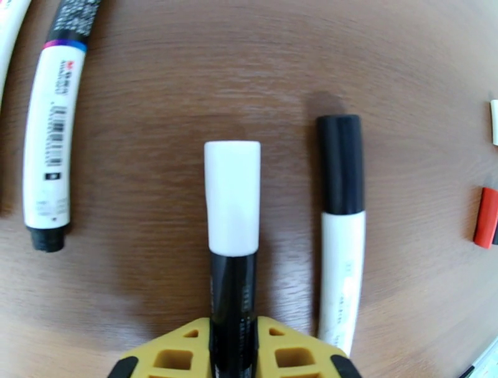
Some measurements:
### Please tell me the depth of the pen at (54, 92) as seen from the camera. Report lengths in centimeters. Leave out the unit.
6

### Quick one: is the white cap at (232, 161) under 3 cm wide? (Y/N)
Y

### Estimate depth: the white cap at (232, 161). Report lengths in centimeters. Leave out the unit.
7

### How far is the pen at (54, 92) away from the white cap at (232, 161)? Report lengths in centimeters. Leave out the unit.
6

